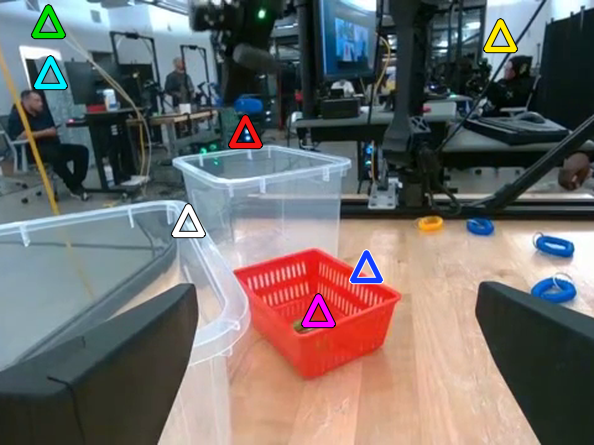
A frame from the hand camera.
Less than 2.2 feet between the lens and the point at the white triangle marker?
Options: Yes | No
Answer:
Yes
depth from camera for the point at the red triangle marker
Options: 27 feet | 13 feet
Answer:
13 feet
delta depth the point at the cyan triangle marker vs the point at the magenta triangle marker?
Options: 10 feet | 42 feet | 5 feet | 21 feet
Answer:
10 feet
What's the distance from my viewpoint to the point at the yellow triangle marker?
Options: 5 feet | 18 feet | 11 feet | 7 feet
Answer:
11 feet
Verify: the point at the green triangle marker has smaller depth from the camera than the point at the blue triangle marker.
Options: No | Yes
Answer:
No
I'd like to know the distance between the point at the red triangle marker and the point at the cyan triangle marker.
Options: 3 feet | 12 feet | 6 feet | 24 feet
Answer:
6 feet
